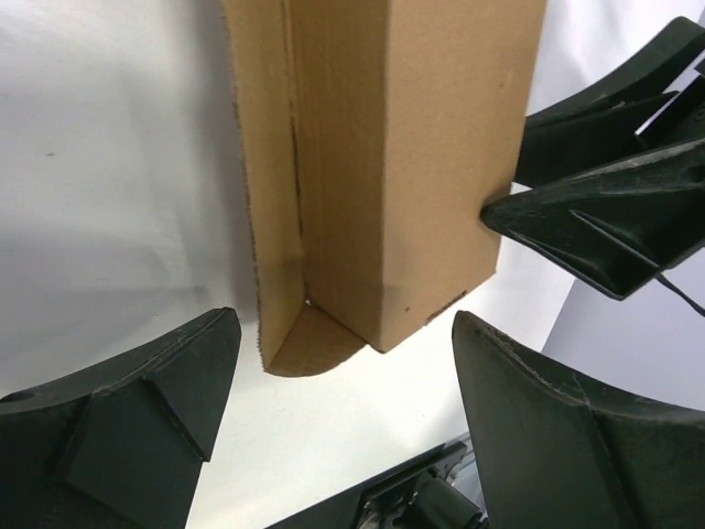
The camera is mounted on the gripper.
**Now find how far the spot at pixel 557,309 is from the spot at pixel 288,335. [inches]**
About 18.8 in

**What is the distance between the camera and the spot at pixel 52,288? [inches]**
About 5.0 in

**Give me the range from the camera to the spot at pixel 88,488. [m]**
About 0.069 m

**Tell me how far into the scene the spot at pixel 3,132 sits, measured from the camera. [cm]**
About 10.6 cm

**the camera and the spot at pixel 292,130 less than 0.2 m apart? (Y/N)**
Y

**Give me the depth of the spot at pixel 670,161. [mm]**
About 171 mm

